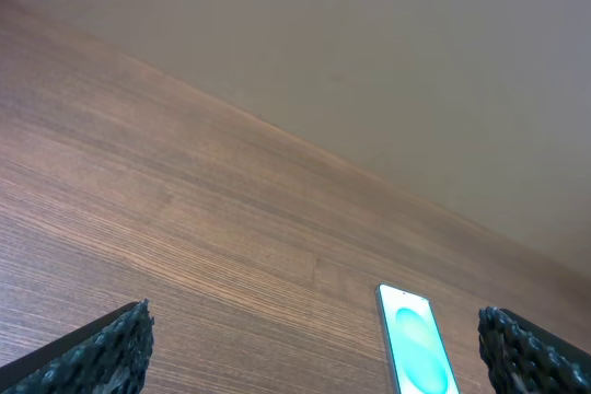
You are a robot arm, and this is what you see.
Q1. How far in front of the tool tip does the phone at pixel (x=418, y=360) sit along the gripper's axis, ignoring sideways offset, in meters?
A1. 0.161 meters

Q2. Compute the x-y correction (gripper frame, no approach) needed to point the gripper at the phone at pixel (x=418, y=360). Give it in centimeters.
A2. Right: 9.0 centimeters, down: 21.2 centimeters

